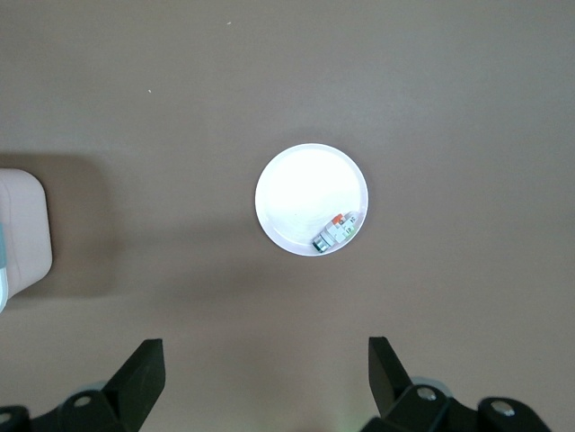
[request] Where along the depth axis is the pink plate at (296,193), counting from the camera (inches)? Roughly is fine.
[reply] approximately 23 in
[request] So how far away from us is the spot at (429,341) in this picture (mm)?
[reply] approximately 624 mm
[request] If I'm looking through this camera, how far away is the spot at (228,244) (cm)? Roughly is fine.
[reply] approximately 60 cm
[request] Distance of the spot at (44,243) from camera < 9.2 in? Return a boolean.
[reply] false
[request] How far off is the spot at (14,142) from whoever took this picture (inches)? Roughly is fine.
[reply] approximately 23 in
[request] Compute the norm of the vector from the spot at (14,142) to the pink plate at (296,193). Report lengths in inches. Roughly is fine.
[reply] approximately 19 in
